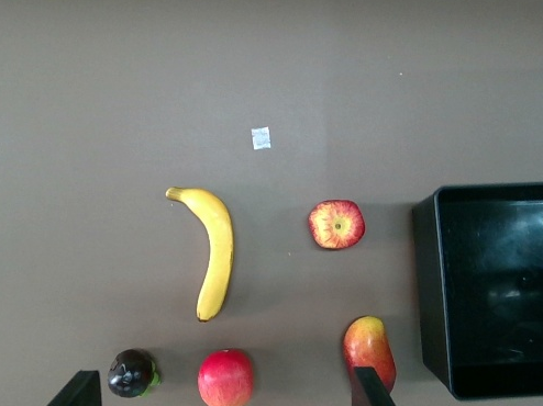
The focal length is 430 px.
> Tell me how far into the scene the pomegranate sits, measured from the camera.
around 55.5 cm
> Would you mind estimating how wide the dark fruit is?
around 6.9 cm
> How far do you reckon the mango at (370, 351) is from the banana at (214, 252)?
around 24.5 cm
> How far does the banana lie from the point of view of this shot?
around 57.9 cm
